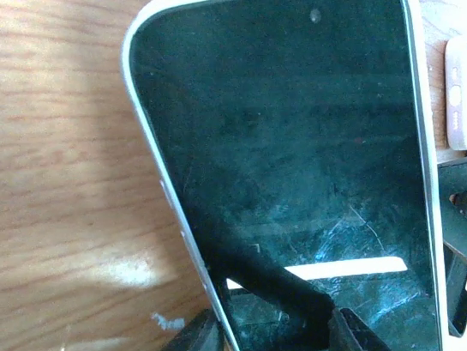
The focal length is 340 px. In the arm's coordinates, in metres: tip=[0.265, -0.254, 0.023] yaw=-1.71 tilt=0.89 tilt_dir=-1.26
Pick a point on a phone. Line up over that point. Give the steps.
Phone: at (284, 116)
Going straight down, the gripper lands at: (276, 329)
Gap right in the picture ≈ -0.009 m (as if seen from straight overhead; perspective puts the point's pixel right of the landing spot)
Gap up in the picture ≈ 0.056 m
Picture right, in the arm's axes = (cos(yaw), sin(yaw)) = (cos(-1.71), sin(-1.71)) = (-0.139, -0.990)
Picture up, in the arm's axes = (-sin(yaw), cos(yaw)) = (0.990, -0.139)
Move = gap right × picture right + gap up × picture up = -0.009 × (-0.139, -0.990) + 0.056 × (0.990, -0.139) = (0.057, 0.001) m
Target = tip + move = (0.265, -0.254) + (0.057, 0.001) = (0.322, -0.253) m
Distance to move = √(0.057² + 0.001²) = 0.057 m
Lined up already (within 0.02 m)? 0.057 ≥ 0.02, so no
